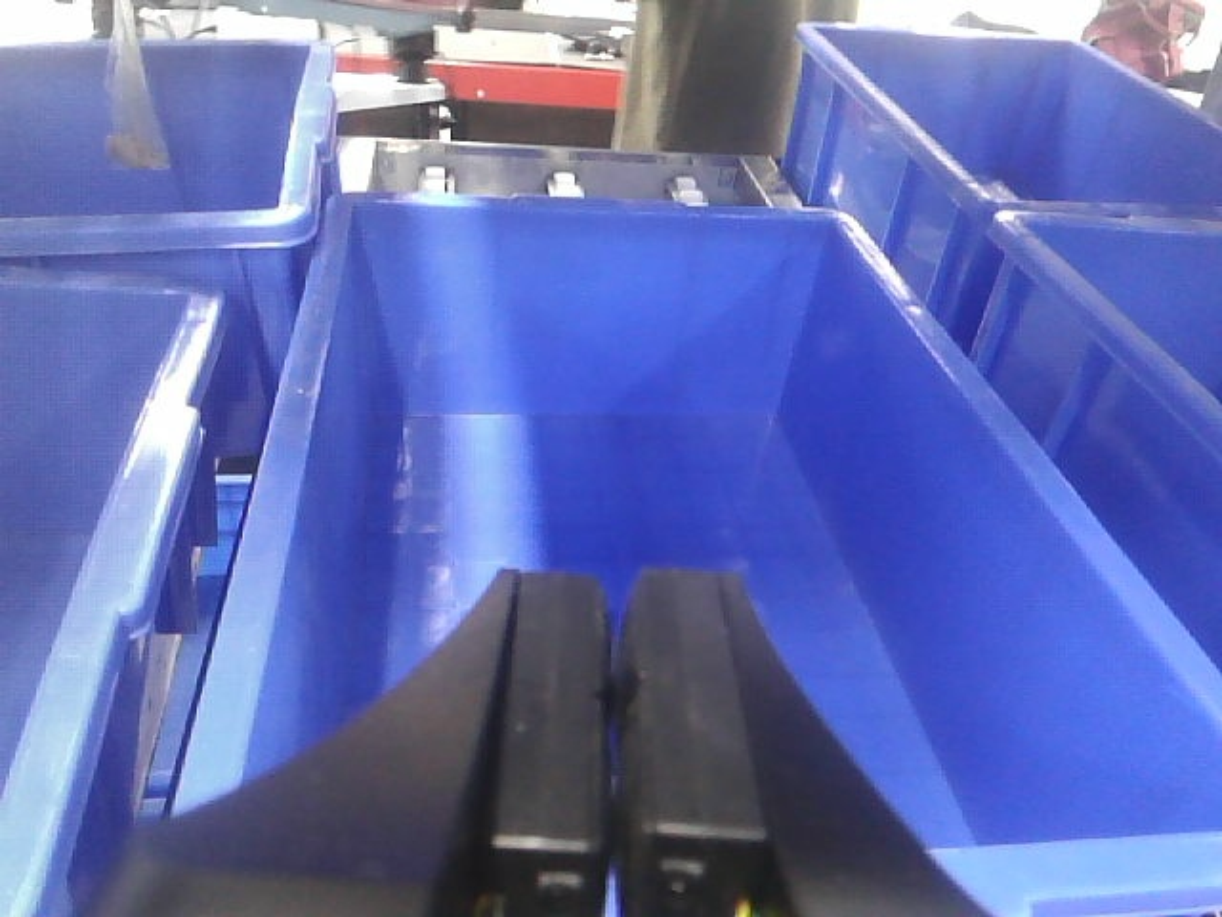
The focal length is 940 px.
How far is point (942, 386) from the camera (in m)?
0.497
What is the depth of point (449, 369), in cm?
67.2
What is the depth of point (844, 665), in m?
0.535
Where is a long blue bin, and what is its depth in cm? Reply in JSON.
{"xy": [613, 390], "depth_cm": 69.9}
